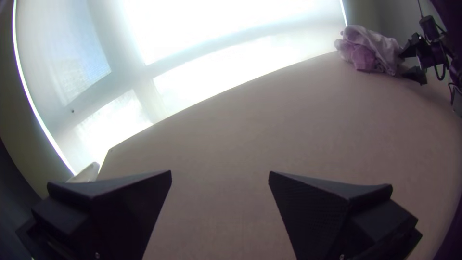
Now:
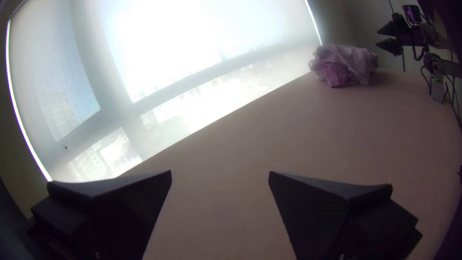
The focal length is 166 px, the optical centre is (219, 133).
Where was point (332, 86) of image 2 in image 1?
[358, 69]
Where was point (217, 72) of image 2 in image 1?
[237, 38]
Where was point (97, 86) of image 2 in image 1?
[109, 47]
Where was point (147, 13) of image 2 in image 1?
out of view
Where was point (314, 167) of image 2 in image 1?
[339, 150]
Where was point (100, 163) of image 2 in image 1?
[109, 125]
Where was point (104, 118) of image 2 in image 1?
[114, 80]
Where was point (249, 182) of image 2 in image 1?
[268, 157]
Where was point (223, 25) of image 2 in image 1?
out of view
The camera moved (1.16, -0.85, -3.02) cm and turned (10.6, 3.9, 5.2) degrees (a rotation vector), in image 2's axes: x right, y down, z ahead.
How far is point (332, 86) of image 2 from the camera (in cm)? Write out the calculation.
In image 1: (358, 69)
Lens distortion: too large to triangulate
Depth ≈ 46.5 cm
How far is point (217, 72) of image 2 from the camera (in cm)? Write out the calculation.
In image 1: (237, 38)
Lens distortion: too large to triangulate
Depth ≈ 74.4 cm
